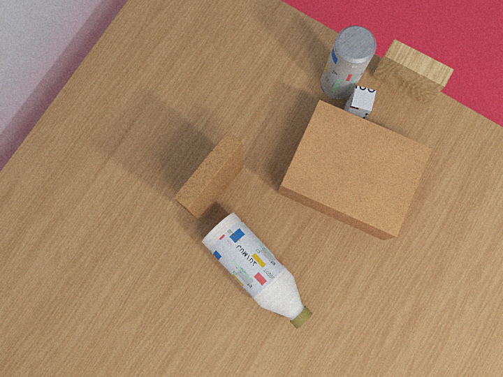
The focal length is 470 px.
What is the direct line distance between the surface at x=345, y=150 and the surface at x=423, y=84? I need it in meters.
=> roughly 0.157 meters
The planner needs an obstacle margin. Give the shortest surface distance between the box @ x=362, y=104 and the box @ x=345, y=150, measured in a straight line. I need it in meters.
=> roughly 0.007 meters
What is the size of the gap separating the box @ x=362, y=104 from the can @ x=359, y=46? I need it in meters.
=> roughly 0.007 meters
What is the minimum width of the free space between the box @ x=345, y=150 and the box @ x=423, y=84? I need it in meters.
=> roughly 0.087 meters
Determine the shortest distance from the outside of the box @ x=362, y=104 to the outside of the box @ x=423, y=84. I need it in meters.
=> roughly 0.052 meters
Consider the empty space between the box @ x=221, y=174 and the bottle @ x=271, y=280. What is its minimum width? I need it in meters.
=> roughly 0.028 meters
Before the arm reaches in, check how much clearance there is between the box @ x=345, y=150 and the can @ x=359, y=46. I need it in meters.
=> roughly 0.035 meters
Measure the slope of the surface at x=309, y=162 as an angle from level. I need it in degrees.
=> roughly 0 deg
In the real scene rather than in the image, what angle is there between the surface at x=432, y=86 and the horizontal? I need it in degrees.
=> roughly 90 deg
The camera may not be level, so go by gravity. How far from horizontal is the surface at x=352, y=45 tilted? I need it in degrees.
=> roughly 0 deg
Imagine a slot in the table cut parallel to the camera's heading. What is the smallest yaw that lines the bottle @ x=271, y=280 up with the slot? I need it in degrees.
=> roughly 44 deg
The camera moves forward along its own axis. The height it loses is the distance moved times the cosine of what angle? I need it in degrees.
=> roughly 10 deg
